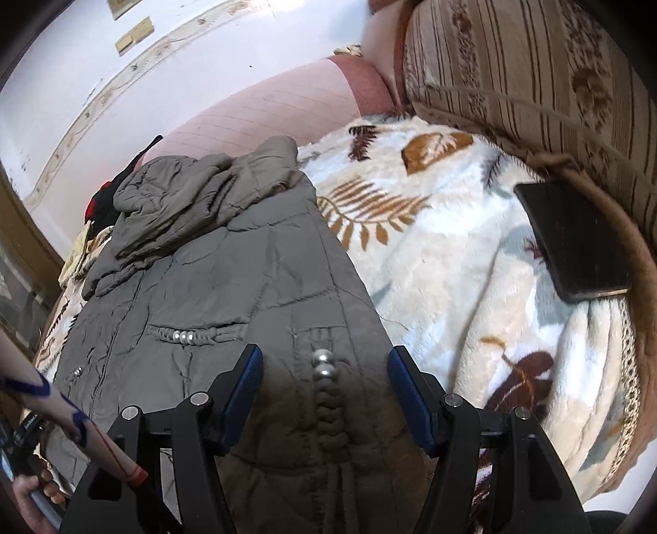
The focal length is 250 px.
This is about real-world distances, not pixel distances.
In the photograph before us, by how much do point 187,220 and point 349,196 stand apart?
0.686ft

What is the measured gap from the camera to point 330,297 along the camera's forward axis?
15.1 centimetres

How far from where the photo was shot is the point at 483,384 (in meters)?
0.095

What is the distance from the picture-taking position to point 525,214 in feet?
0.572

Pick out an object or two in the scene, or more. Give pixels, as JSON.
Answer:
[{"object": "dark tablet", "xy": [575, 242]}]

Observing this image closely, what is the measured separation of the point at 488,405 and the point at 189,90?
105.6cm

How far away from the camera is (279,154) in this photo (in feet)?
1.119

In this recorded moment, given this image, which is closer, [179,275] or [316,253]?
[316,253]

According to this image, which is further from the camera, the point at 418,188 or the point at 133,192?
the point at 133,192

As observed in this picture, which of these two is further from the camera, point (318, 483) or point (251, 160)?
point (251, 160)

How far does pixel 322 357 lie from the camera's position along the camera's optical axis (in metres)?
0.123

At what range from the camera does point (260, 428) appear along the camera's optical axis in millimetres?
106

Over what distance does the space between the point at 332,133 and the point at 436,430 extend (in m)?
0.596

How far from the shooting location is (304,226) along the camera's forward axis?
0.209 metres

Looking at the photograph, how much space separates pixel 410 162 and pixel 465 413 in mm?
323

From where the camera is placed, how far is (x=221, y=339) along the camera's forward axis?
0.527 feet

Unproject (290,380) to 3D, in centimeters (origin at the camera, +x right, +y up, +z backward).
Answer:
(-1.7, -4.9, -12.1)

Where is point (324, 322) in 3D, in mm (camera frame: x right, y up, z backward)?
(0, -22, -139)
